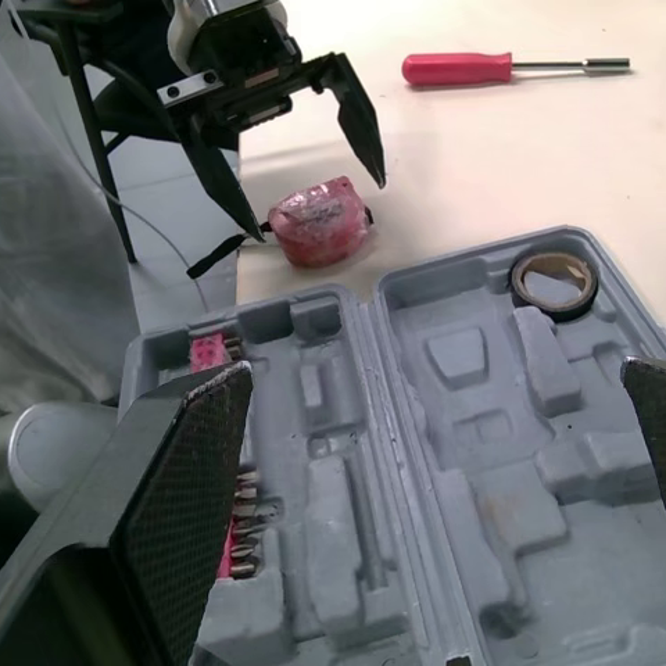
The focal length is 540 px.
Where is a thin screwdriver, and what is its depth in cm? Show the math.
Pixel: (422, 68)
Endpoints: (403, 69), (629, 69)
Apparent span = 629 - 403 = 226 px
Real span ≈ 18.4 cm
Depth = focal length · real span / apparent span = 540 · 18.4 / 226 = 44.0 cm
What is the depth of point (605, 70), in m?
0.436
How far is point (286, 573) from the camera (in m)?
0.213
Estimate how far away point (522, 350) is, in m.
0.265
